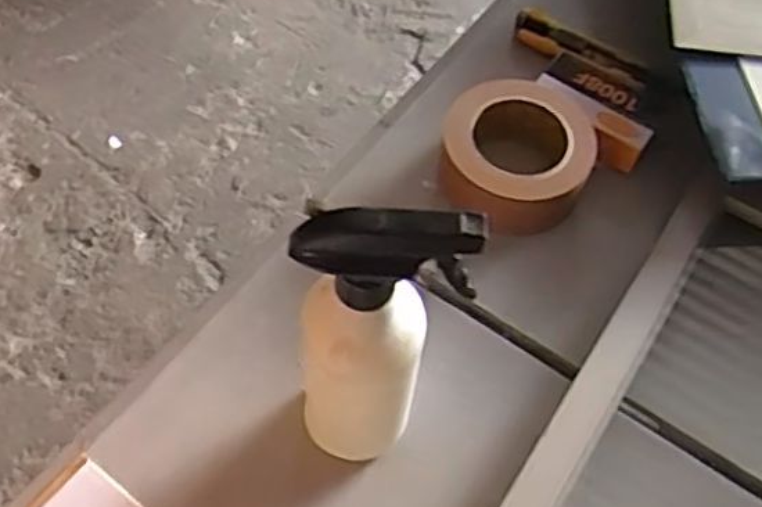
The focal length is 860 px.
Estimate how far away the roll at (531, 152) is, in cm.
66.0
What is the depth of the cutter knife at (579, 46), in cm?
76.5
